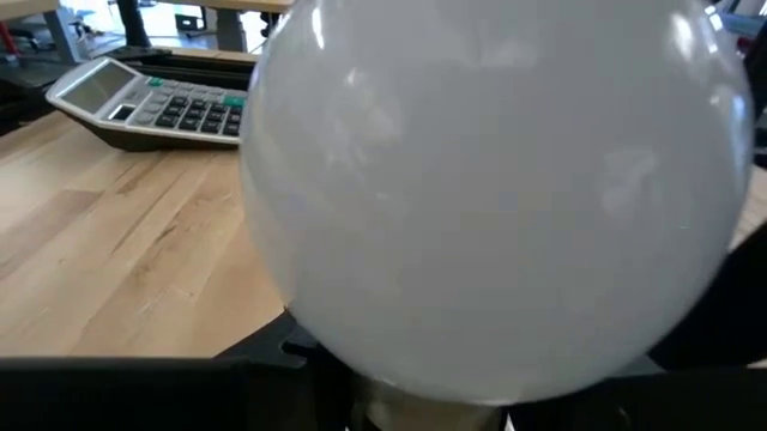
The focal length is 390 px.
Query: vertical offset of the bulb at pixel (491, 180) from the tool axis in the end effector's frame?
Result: Around 44 millimetres up, I think.
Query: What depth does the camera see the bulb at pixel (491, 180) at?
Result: Close to 46 millimetres.
